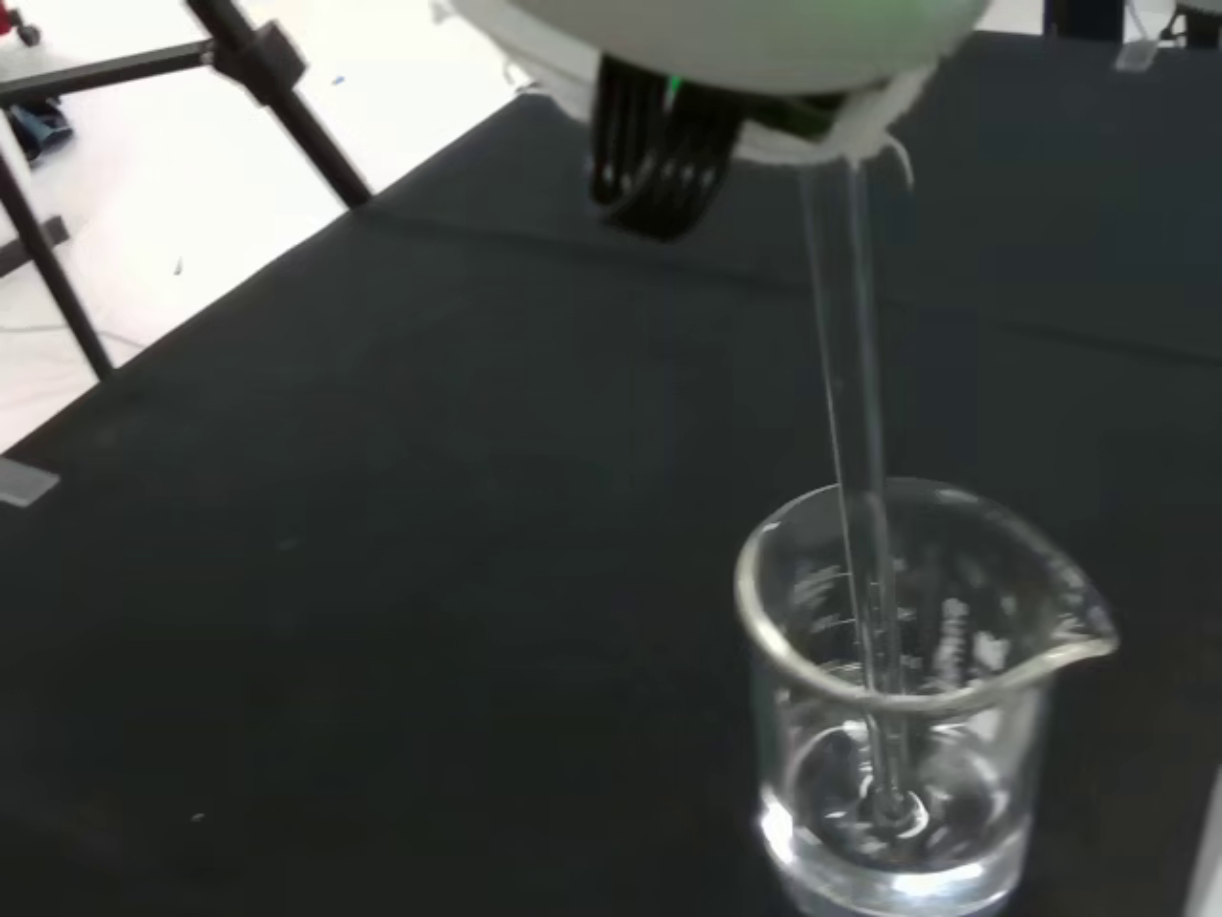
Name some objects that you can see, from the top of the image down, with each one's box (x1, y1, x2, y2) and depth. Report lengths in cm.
black tripod: [0, 0, 372, 380]; 61.4 cm
clear glass beaker: [737, 480, 1117, 917]; 25.3 cm

